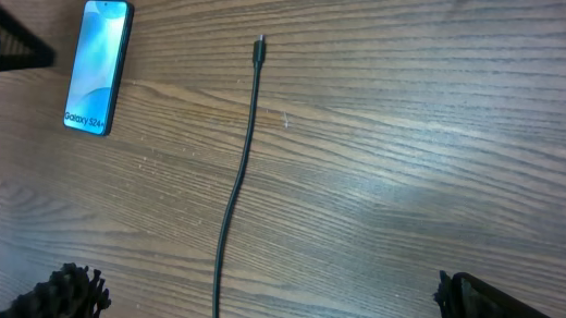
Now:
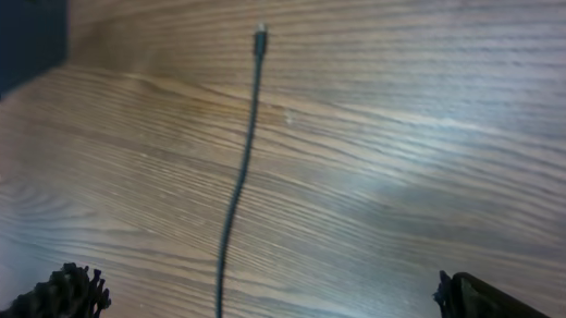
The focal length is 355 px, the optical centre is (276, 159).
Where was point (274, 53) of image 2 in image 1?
[273, 61]
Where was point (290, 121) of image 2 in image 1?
[287, 125]
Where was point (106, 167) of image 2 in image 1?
[105, 169]
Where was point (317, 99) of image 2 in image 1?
[312, 104]
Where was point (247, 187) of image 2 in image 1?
[245, 188]
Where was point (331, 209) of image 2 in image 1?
[325, 208]
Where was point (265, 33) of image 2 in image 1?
[263, 42]
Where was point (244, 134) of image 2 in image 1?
[243, 137]
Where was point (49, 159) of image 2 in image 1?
[48, 162]
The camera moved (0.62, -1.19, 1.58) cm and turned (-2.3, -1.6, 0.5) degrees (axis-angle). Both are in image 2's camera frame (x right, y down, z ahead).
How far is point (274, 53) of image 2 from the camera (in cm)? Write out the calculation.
In image 1: (273, 61)
Lens distortion: small
With the camera's turn undone = (273, 61) rotated by (2.3, 1.6, -0.5) degrees = (282, 45)
Parallax in x = 282 - 274 = 8 px, too small to triangulate
Estimated depth ≈ 31.5 cm
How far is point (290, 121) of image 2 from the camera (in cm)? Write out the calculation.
In image 1: (287, 125)
Lens distortion: small
With the camera's turn undone = (287, 125) rotated by (2.3, 1.6, -0.5) degrees = (297, 110)
Parallax in y = 110 - 121 = -11 px
Pixels from centre = 110 - 159 = -49 px
Depth = (focal length × move down - pixels from centre × move ahead) / parallax = (355 × (-1.19) - (-49) × 1.58) / (-11) = (-422.45 - (-77.42)) / (-11) = -345.03 / (-11) = 31.4 cm
